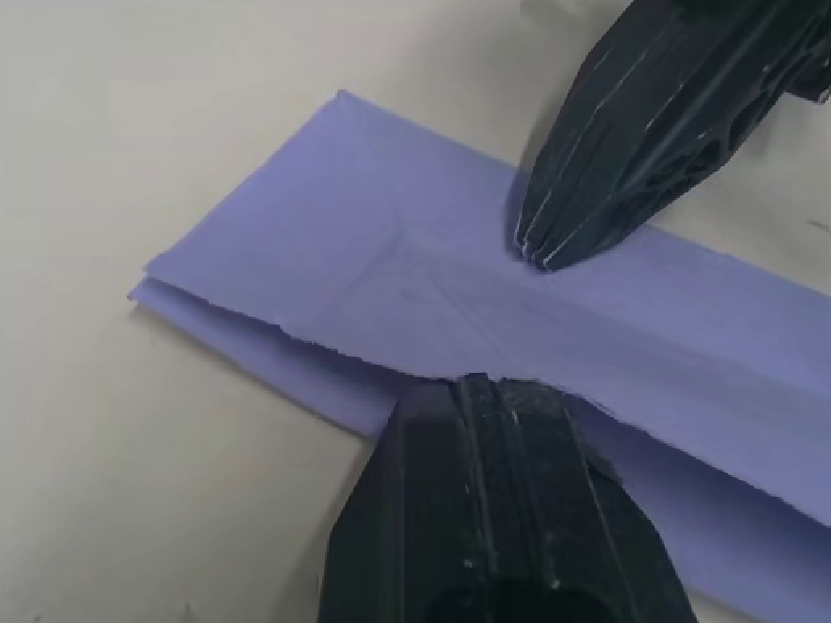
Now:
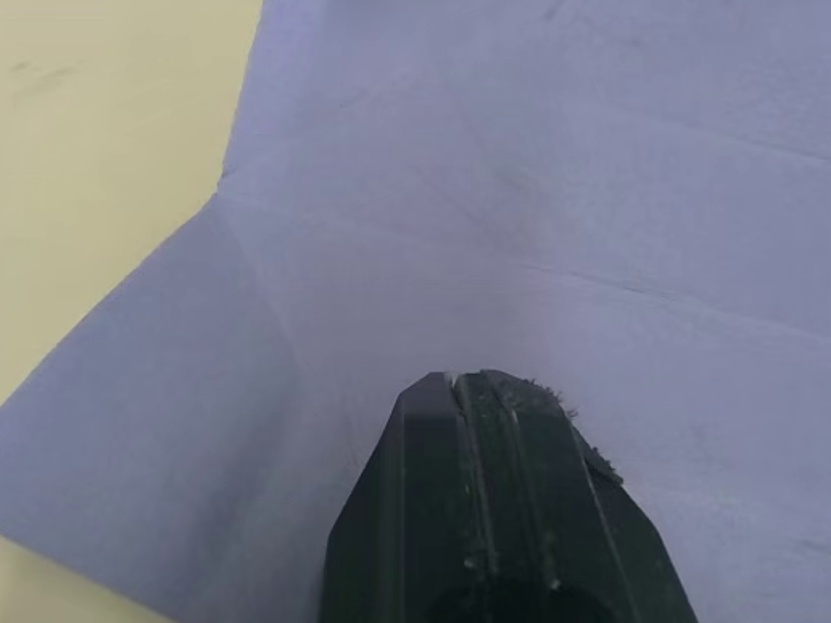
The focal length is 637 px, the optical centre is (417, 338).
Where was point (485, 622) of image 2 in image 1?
on the gripper
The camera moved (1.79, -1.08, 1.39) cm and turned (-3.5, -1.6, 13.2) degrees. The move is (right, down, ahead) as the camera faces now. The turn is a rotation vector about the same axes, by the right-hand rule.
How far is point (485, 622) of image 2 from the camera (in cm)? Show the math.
In image 1: it moves with the camera, so can't triangulate
Depth by eye ≈ 5.6 cm
